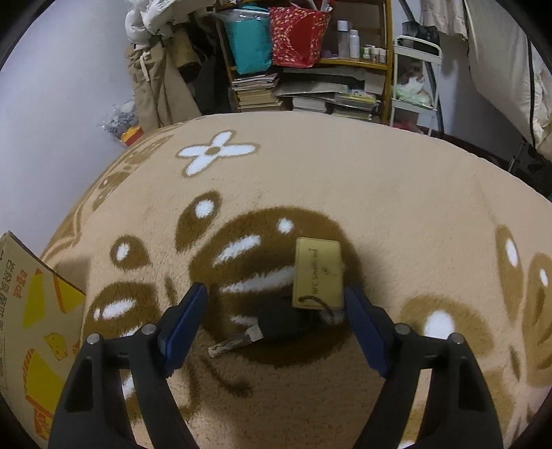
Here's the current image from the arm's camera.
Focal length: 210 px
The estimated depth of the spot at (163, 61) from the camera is 60 centimetres.
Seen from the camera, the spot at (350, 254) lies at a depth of 13 centimetres.
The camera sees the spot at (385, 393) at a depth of 4 centimetres.
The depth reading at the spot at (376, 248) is 13 centimetres.
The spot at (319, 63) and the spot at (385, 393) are 91 centimetres apart.
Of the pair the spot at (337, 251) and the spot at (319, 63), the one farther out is the spot at (319, 63).
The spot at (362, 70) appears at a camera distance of 63 centimetres.
